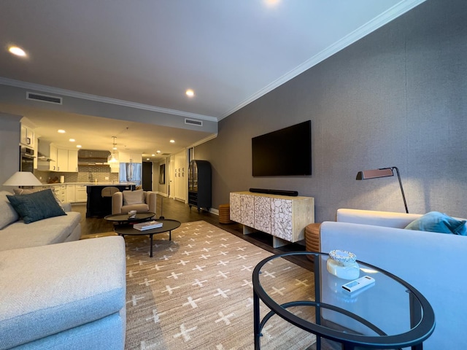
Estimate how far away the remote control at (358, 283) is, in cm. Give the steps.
Edges: (345, 290), (373, 278)
True span across the view ≈ 16.9 cm
Span in pixels = sqrt((373 - 345)^2 + (290 - 278)^2) = 30 px
Focal length ≈ 190 px
Distance from the camera = focal length * true span / span in pixels = 190 * 16.9 / 30 = 107.0 cm
